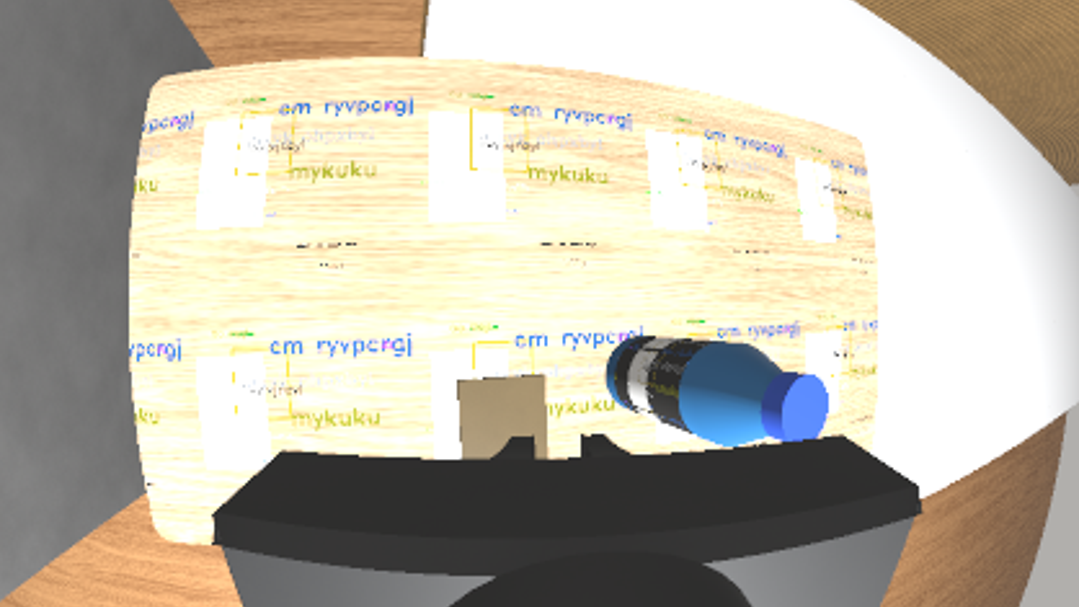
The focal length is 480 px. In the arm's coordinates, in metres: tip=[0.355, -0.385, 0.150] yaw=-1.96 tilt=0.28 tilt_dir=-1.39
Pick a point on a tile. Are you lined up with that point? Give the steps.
Tile: pixel (502, 414)
Spot straight below the gripper: (486, 388)
Error right in the picture: about 0.010 m
Error up in the picture: about -0.016 m
Picture right, in the arm's axes = (cos(yaw), sin(yaw)) = (cos(-1.96), sin(-1.96)) = (-0.379, -0.925)
Picture up, in the arm's axes = (-sin(yaw), cos(yaw)) = (0.925, -0.379)
Move = error right * picture right + error up * picture up = 0.010 * (-0.379, -0.925) + (-0.016) * (0.925, -0.379) = (-0.019, -0.003) m
Target = tip + move = (0.355, -0.385) + (-0.019, -0.003) = (0.336, -0.388) m
Distance to move = sqrt((-0.019)^2 + (-0.003)^2) = 0.019 m
Lined up (within 0.02 m)? 0.019 < 0.02, so yes
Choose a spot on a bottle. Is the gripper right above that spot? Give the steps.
Bottle: pixel (716, 391)
Spot straight below the gripper: (486, 388)
Error right in the picture: about 0.086 m
Error up in the picture: about 0.009 m
Picture right, in the arm's axes = (cos(yaw), sin(yaw)) = (cos(-1.96), sin(-1.96)) = (-0.379, -0.925)
Picture up, in the arm's axes = (-sin(yaw), cos(yaw)) = (0.925, -0.379)
Move = error right * picture right + error up * picture up = 0.086 * (-0.379, -0.925) + 0.009 * (0.925, -0.379) = (-0.024, -0.083) m
Target = tip + move = (0.355, -0.385) + (-0.024, -0.083) = (0.331, -0.468) m
Distance to move = sqrt((-0.024)^2 + (-0.083)^2) = 0.086 m
Lined up (within 0.02 m)? 0.086 >= 0.02, so no
